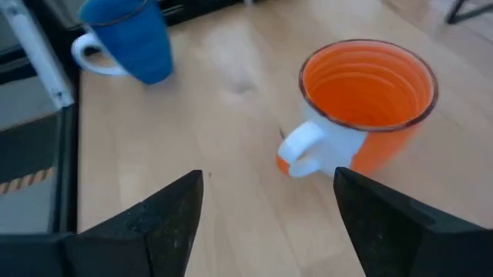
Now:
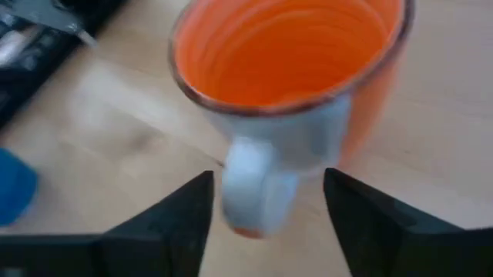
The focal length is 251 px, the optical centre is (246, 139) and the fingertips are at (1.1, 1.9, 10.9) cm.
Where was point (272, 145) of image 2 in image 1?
[323, 135]
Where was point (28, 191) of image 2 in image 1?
[167, 72]
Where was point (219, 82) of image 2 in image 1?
[316, 89]
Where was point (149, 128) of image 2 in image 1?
[252, 83]
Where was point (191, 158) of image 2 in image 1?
[267, 119]
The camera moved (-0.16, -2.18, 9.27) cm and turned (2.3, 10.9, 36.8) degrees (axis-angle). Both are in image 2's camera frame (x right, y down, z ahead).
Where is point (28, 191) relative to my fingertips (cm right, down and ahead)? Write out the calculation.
Match in image 1: (167, 72)
Lens distortion: small
Corrected for the turn = (167, 72) rotated by (-2.3, -10.9, -36.8) degrees = (90, 158)
Parallax in x = 90 − 28 = 62 px
Pixels from centre = 90 − 246 = -156 px
Depth = (focal length × move right − pixels from centre × move ahead) ÷ parallax = (251 × (-0.16) − (-156) × 9.27) ÷ 62 = (-40.16 − (-1446.12)) ÷ 62 = 1405.96 ÷ 62 = 22.7 cm
Right of the camera ≈ -20.0 cm
Down from the camera ≈ 4.8 cm
From the fingertips = (right, down, depth) − fingertips = (-20.0, 4.8, 22.7) − (1.1, 1.9, 10.9) = (-21.1, 2.9, 11.8) cm
Would the fingertips close on that exact spot? no
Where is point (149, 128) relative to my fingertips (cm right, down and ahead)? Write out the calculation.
Match in image 1: (252, 83)
Lens distortion: small
Corrected for the turn = (252, 83) rotated by (-2.3, -10.9, -36.8) degrees = (175, 114)
Parallax in x = 175 − 149 = 26 px
Pixels from centre = 175 − 246 = -71 px
Depth = (focal length × move right − pixels from centre × move ahead) ÷ parallax = (251 × (-0.16) − (-71) × 9.27) ÷ 26 = (-40.16 − (-658.17)) ÷ 26 = 618.01 ÷ 26 = 23.8 cm
Right of the camera = (x − centre x) × depth ÷ focal length = (149 − 246) × 23.8 ÷ 251 = -9.2 cm
Down from the camera = (y − centre y) × depth ÷ focal length = (128 − 139) × 23.8 ÷ 251 = -1.0 cm
From the fingertips = (right, down, depth) − fingertips = (-9.2, -1.0, 23.8) − (1.1, 1.9, 10.9) = (-10.3, -2.9, 12.9) cm
Would the fingertips close on that exact spot? no
